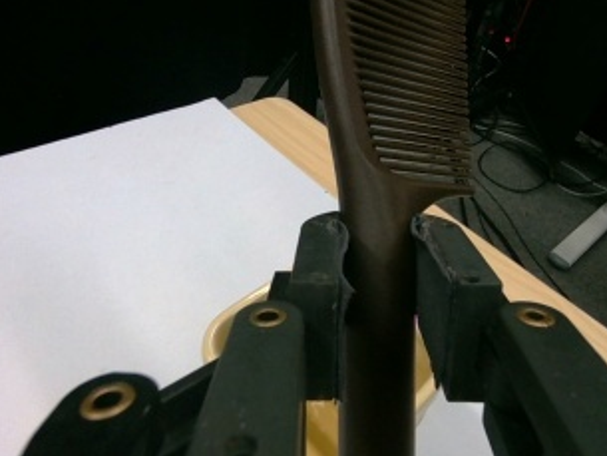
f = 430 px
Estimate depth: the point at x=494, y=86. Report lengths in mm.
Its depth is about 1801 mm.
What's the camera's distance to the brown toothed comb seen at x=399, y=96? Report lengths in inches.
Close to 4.5 in.
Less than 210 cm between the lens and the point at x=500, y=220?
Yep
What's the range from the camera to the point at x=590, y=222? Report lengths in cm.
It's 138.1 cm away.
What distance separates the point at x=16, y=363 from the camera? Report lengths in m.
About 0.279 m from the camera.
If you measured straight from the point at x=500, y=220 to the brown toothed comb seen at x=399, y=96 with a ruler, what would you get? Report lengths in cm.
Somewhere around 145.1 cm.
